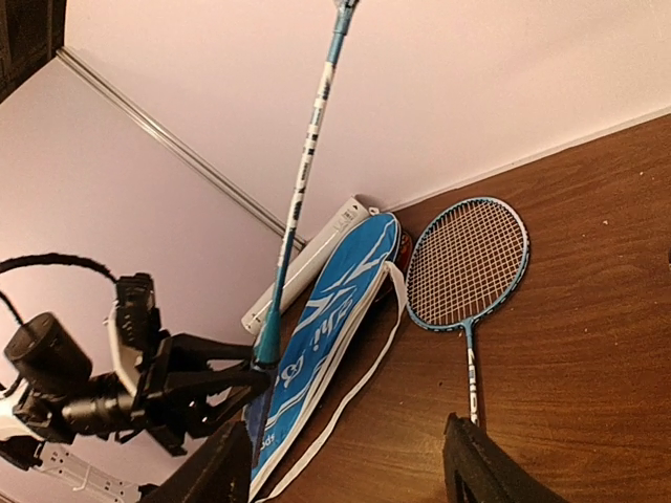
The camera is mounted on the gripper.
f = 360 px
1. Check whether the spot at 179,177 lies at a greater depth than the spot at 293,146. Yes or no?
yes
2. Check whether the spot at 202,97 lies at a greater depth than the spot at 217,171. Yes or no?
no
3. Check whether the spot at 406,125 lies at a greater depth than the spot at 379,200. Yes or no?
no
